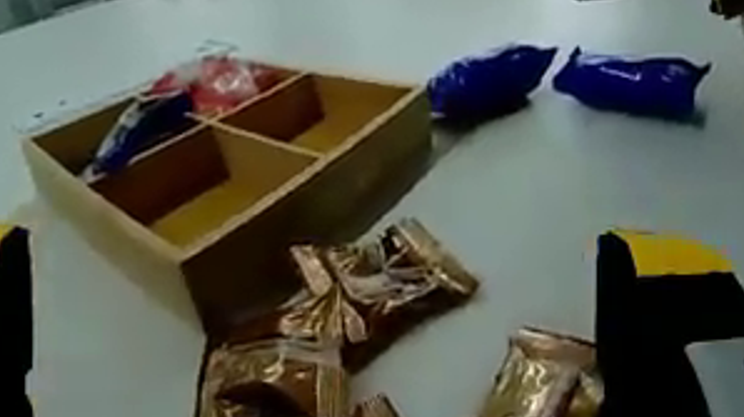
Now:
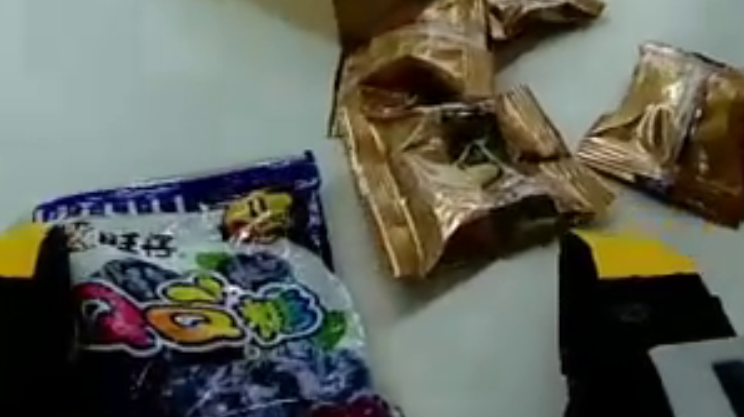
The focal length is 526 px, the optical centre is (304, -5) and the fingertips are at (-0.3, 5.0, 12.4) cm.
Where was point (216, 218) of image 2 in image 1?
out of view
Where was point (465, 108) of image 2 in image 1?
out of view
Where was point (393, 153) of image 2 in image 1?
out of view
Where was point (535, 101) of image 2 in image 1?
[392, 409]
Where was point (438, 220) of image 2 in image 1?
out of view
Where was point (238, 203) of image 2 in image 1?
out of view
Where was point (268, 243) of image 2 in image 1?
out of view
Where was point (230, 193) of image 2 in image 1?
out of view
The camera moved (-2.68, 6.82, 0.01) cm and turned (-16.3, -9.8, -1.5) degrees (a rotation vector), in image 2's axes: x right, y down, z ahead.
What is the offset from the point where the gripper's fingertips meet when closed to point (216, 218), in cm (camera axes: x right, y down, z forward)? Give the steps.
Match in image 1: out of view, so can't triangulate
Estimated depth ≈ 14.2 cm
Right of the camera ≈ -2.5 cm
Down from the camera ≈ 6.5 cm
From the fingertips = (right, down, depth) - fingertips = (-2.5, 6.5, 14.2) - (-0.3, 5.0, 12.4) = (-2.2, 1.5, 1.8) cm
Between the fingers? no
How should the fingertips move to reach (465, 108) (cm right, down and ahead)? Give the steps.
Match in image 1: out of view, so can't triangulate
Estimated depth ≈ 16.5 cm
Right of the camera ≈ 5.3 cm
Down from the camera ≈ 3.7 cm
From the fingertips = (right, down, depth) - fingertips = (5.3, 3.7, 16.5) - (-0.3, 5.0, 12.4) = (5.6, -1.3, 4.1) cm
Between the fingers? no
